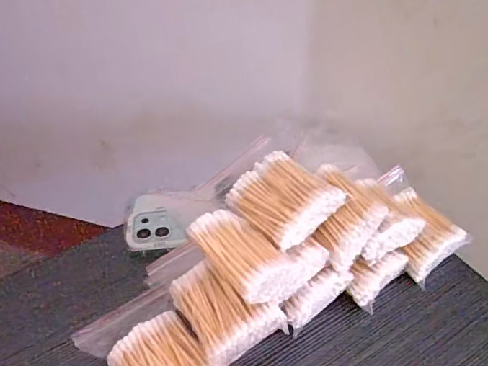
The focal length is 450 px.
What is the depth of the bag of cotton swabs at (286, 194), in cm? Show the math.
Opposite edges: (246, 171), (316, 229)
Real size ~ 7.3 cm
Size in the image = sqrt((316 - 246)**2 + (229 - 171)**2) = 91 px
Distance from the camera = focal length * real size / size in the image = 450 * 7.3 / 91 = 36.1 cm
